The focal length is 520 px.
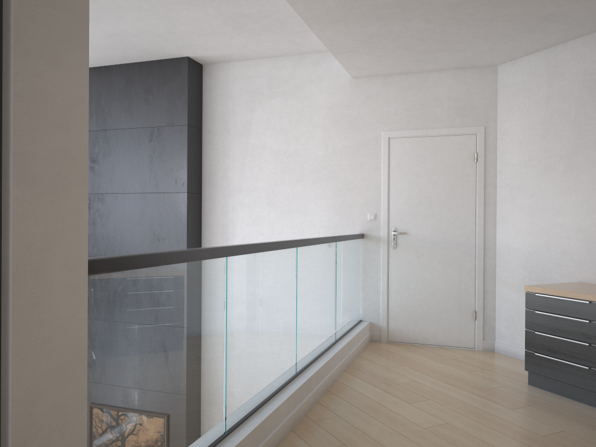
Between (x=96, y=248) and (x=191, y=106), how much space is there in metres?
1.99

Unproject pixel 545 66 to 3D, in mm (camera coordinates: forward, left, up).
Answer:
(4402, -2107, 1343)

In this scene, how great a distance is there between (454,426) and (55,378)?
8.14 ft

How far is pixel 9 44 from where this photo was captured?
120 cm

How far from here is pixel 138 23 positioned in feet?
15.3

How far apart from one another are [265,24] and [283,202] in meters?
1.82

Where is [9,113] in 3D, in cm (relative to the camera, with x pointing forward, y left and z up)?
(120, 67, 26)

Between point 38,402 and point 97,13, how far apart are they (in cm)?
404

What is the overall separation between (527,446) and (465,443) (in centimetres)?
32

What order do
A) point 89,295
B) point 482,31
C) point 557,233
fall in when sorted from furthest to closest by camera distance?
point 557,233 → point 482,31 → point 89,295

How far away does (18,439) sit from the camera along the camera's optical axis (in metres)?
1.22

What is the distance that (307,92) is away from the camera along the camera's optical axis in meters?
5.48

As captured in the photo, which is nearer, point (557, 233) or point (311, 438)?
point (311, 438)

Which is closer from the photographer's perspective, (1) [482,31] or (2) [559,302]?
(2) [559,302]

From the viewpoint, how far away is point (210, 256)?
2244mm

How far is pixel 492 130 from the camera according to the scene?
16.0ft

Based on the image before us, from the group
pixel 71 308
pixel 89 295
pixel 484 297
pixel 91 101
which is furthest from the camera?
pixel 91 101

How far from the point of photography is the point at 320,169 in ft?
17.9

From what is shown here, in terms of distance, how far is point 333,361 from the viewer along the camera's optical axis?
392 cm

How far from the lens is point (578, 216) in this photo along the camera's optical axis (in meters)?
4.12

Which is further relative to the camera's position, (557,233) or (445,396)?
(557,233)

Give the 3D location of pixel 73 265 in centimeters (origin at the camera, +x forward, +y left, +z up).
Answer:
(139, 60, -11)

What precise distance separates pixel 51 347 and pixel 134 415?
588mm
